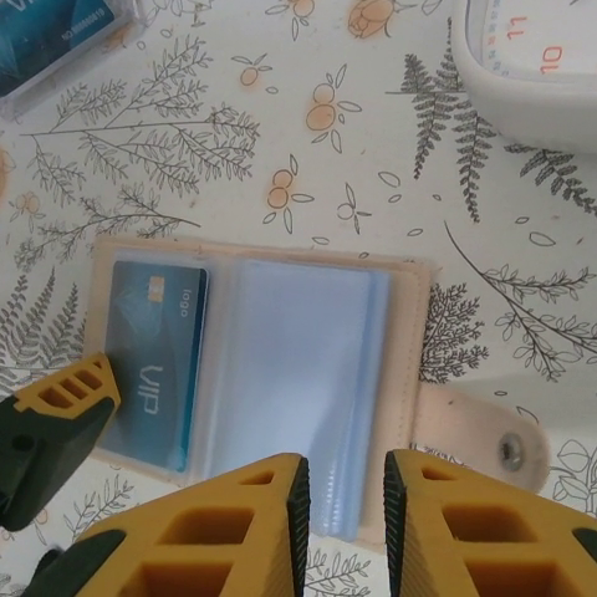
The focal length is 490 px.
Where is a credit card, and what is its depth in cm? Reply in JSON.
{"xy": [157, 304], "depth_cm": 21.7}
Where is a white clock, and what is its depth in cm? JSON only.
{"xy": [571, 75], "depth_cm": 13.5}
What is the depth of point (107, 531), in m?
0.063
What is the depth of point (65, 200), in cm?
25.3
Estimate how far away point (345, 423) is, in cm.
17.9
